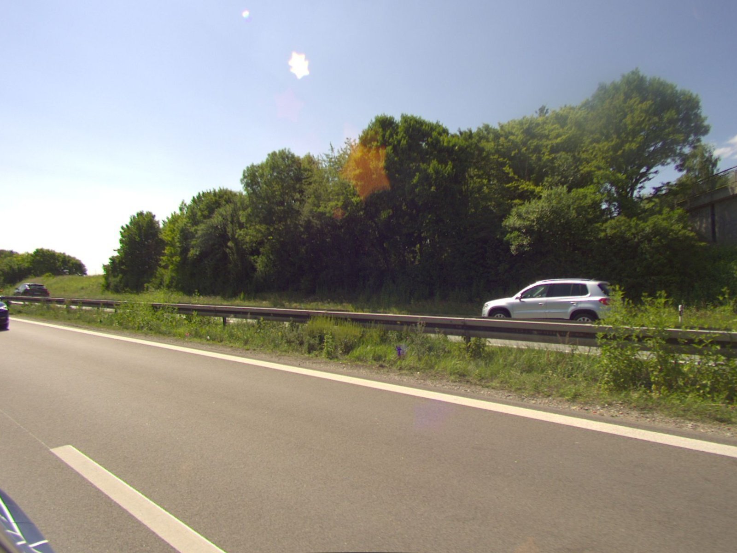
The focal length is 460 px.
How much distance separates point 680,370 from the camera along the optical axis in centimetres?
576

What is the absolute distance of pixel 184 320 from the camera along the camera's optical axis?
15187 mm

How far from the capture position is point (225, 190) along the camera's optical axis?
57.6 m

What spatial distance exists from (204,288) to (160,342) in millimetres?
45345

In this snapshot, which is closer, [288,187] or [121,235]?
[288,187]

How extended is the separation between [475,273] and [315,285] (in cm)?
1682

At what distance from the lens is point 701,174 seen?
60401mm

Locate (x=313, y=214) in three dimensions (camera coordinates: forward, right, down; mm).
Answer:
(41525, -4943, -5490)

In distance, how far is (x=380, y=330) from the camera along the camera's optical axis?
29.7ft

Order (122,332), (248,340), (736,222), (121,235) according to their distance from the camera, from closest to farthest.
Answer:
(248,340) < (122,332) < (736,222) < (121,235)

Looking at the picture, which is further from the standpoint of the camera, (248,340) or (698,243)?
(698,243)

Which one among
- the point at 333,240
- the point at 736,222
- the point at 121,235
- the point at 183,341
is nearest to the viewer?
the point at 183,341

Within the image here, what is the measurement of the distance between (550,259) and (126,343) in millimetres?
24504

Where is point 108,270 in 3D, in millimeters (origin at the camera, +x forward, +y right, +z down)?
(73865, -41937, -872)

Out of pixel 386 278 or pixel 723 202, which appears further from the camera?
pixel 386 278

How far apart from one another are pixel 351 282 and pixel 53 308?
23.4 metres

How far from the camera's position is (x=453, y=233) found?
33.5 meters

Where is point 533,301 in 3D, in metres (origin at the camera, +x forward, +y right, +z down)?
(28.68, 10.28, 1.51)

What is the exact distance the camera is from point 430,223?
3362 cm

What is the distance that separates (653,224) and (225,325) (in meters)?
22.8

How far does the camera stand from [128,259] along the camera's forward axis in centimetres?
6956

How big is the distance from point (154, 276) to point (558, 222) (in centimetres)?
5689

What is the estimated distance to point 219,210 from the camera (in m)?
57.0
